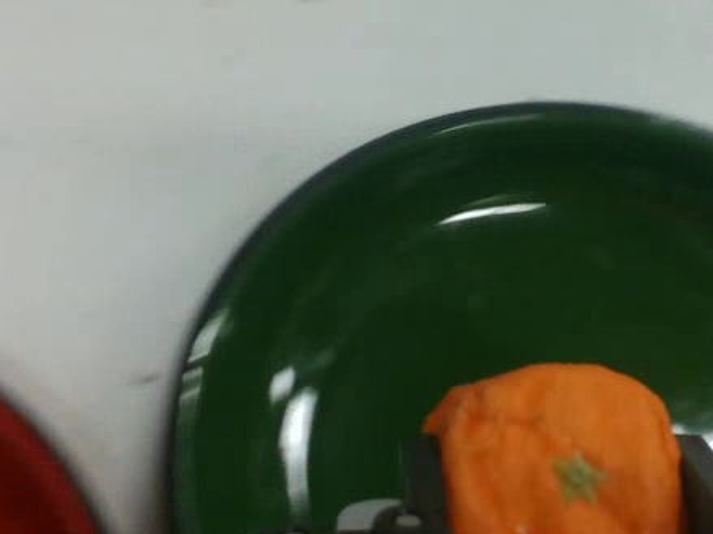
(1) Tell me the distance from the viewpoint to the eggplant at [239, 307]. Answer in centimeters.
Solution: No eggplant in view.
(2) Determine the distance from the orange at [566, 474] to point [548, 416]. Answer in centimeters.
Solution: 1.2
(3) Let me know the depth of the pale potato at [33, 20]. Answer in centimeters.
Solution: Not found.
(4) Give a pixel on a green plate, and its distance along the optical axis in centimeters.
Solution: [358, 341], 30.1 cm
